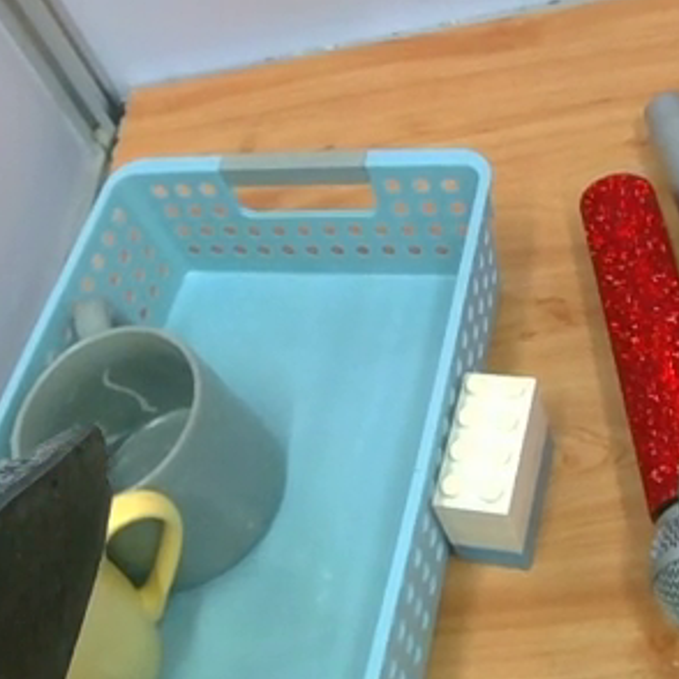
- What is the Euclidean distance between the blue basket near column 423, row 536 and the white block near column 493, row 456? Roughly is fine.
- About 4 cm
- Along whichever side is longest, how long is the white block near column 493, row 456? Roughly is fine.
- About 8 cm
